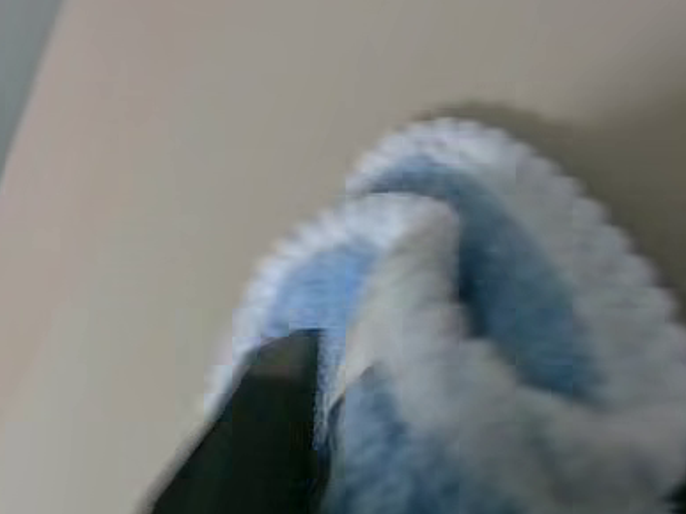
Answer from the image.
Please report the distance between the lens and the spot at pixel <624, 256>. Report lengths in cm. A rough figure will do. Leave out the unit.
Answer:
8
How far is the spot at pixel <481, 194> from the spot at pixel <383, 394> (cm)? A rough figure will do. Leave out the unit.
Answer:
4
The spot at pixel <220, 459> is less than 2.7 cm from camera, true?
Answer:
Nope
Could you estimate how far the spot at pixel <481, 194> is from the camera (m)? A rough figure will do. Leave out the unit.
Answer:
0.10
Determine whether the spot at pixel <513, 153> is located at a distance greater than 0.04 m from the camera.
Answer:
Yep
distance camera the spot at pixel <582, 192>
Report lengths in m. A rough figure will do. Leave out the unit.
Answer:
0.11
